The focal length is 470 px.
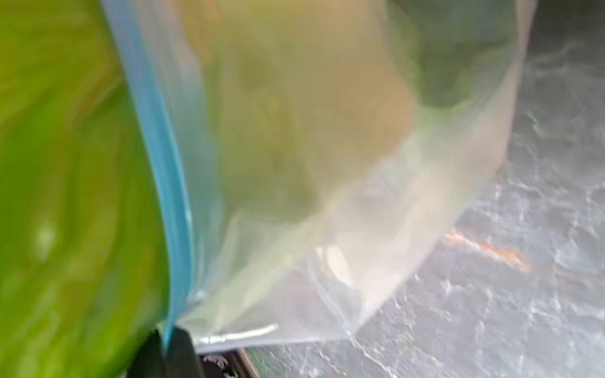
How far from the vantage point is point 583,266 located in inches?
10.15

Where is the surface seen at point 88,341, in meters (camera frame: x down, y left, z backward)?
(0.024, 0.035, -0.077)

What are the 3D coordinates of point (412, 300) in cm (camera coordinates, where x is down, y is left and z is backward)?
(5.7, -5.6, -31.9)

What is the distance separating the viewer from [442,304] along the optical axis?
30.6 cm

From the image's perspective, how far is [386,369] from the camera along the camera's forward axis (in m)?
0.331

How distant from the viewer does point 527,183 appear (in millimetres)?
274

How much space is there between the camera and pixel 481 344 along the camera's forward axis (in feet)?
0.949

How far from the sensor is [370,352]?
0.340m

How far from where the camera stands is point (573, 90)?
0.854 ft

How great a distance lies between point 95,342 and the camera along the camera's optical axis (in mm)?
78

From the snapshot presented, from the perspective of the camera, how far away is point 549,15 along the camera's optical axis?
0.876 ft
